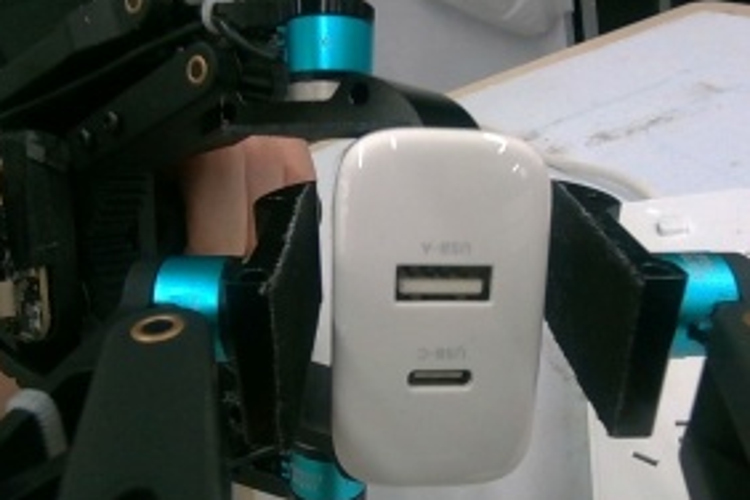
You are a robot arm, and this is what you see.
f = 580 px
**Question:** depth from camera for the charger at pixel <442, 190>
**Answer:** Somewhere near 9 cm.

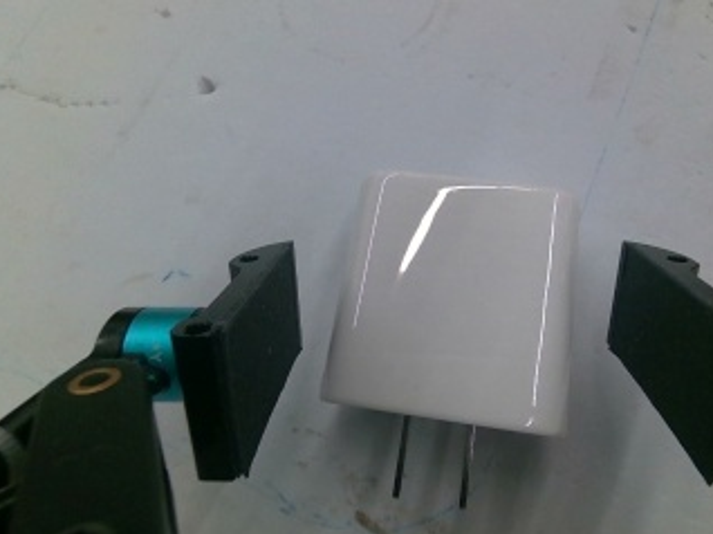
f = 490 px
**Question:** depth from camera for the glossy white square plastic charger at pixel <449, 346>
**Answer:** Somewhere near 9 cm.

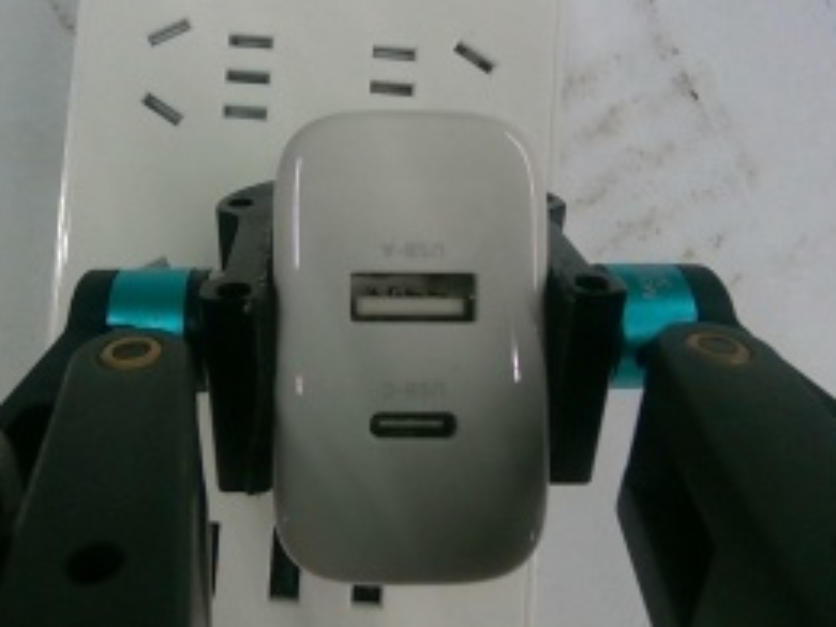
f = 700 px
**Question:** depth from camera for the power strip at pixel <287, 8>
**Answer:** Somewhere near 12 cm.

